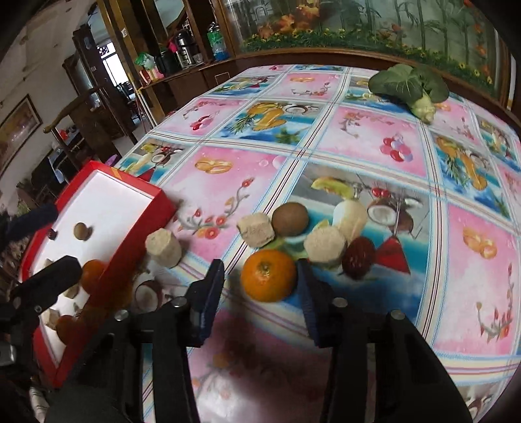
[request] To get to the loose orange at pixel (x=268, y=275) in this view, which way must the dark red date slide, left or right?
Options: right | left
[reply] left
[request] From this view, does the loose orange at pixel (x=268, y=275) appear wider than 10 millimeters?
Options: No | Yes
[reply] Yes
